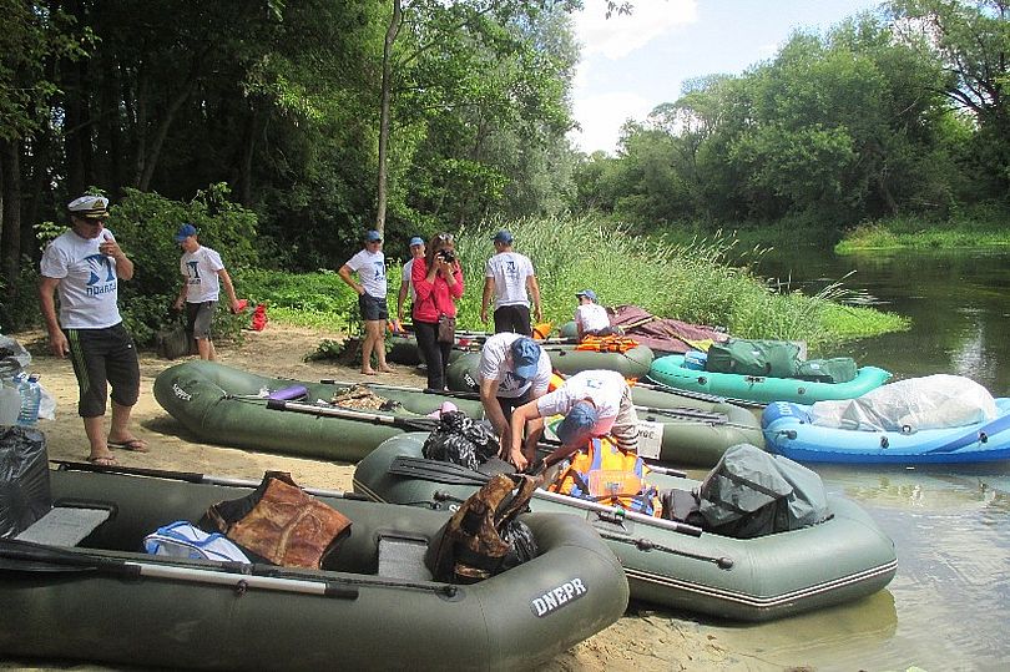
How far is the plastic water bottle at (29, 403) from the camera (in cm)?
537.1
